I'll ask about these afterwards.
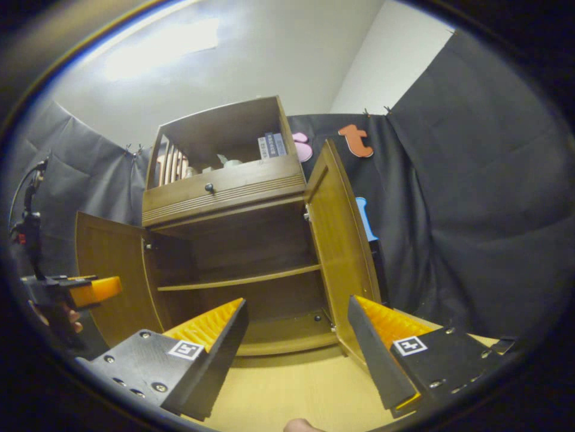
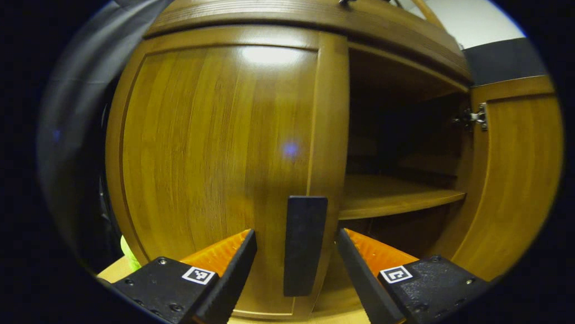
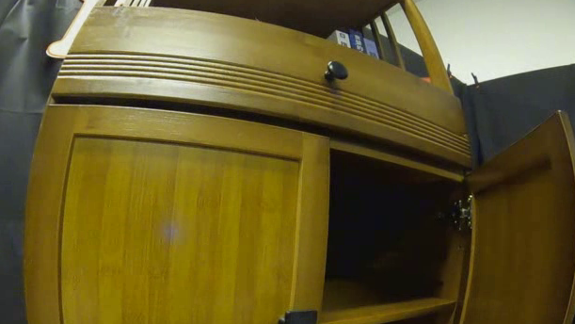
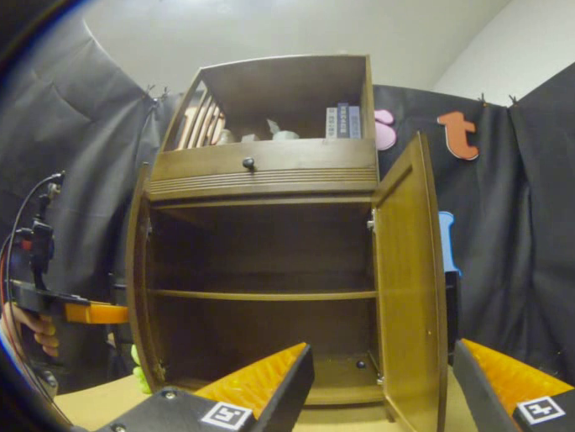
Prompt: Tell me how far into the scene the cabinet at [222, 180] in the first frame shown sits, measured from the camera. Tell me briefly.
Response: 562 mm, roughly.

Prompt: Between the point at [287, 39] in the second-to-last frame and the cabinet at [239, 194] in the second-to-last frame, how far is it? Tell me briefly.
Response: ~223 mm

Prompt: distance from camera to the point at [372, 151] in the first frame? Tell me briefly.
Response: Estimated at 1026 mm.

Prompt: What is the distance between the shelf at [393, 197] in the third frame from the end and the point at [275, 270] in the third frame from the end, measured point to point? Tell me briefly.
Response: About 197 mm.

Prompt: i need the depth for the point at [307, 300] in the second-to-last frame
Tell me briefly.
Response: The point at [307, 300] in the second-to-last frame sits about 251 mm away.

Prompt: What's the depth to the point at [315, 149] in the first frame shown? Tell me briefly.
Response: Looks like 1039 mm.

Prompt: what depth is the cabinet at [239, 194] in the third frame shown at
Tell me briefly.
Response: It's about 254 mm away.

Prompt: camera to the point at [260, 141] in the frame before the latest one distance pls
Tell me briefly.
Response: Close to 275 mm.

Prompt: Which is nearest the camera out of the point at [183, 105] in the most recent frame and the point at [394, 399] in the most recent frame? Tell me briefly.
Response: Should be the point at [394, 399] in the most recent frame.

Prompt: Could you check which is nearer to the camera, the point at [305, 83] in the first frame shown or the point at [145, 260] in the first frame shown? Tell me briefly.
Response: Closer: the point at [145, 260] in the first frame shown

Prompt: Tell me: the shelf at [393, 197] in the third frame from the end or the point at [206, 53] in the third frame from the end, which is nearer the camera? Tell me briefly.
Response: The point at [206, 53] in the third frame from the end is the nearer one.

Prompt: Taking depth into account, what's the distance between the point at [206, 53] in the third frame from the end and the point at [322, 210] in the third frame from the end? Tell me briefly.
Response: The distance is about 186 mm.

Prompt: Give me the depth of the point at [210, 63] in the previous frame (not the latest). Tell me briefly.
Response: I'd estimate 281 mm.

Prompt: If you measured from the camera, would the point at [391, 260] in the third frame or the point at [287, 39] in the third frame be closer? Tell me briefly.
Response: The closer one is the point at [287, 39] in the third frame.

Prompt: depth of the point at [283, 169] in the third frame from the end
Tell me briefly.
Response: Estimated at 146 mm.

